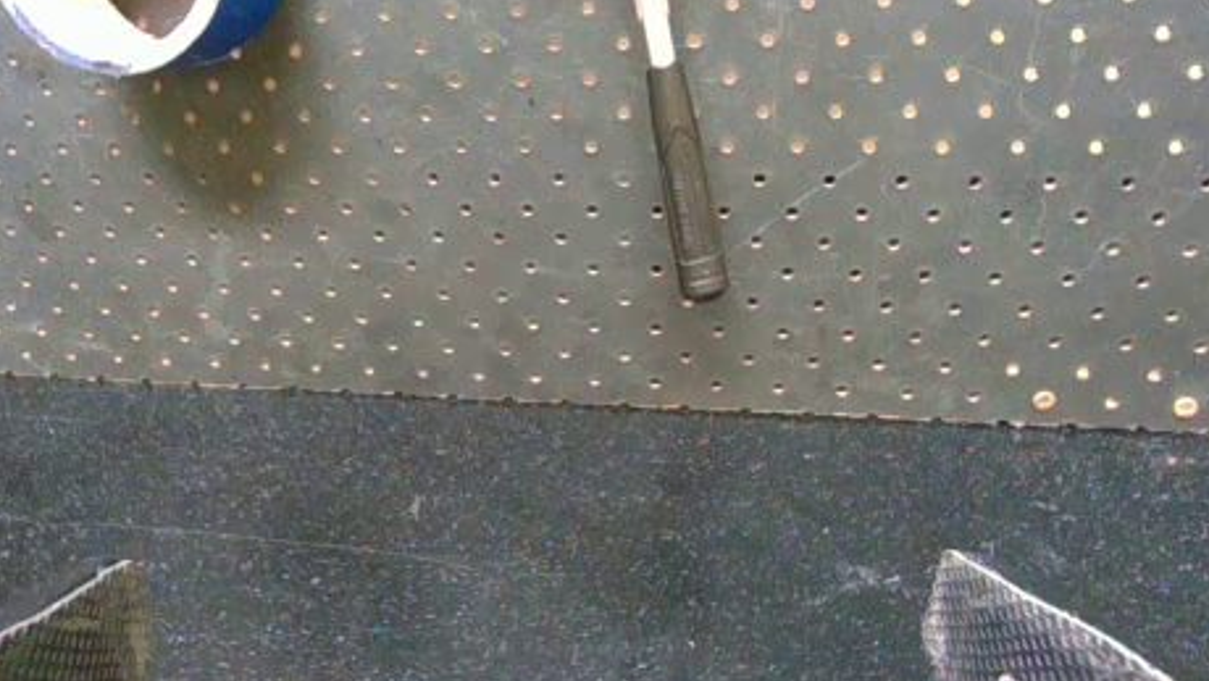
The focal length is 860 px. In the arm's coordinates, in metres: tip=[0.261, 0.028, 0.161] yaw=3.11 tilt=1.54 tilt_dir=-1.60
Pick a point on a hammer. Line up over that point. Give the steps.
Hammer: at (661, 74)
Spot straight below the gripper: below the image
Error right in the image ≈ 0.039 m
Error up in the image ≈ 0.245 m
Image right, in the arm's axes = (cos(yaw), sin(yaw)) = (cos(3.11), sin(3.11)) = (-1.000, 0.032)
Image up, in the arm's axes = (-sin(yaw), cos(yaw)) = (-0.032, -1.000)
Move = error right · image right + error up · image up = 0.039 · (-1.000, 0.032) + 0.245 · (-0.032, -1.000) = (-0.047, -0.244) m
New position = tip + move = (0.261, 0.028) + (-0.047, -0.244) = (0.214, -0.216) m
Distance to move = √((-0.047)² + (-0.244)²) = 0.248 m
Lined up to begin with (within 0.02 m)? 0.248 ≥ 0.02, so no
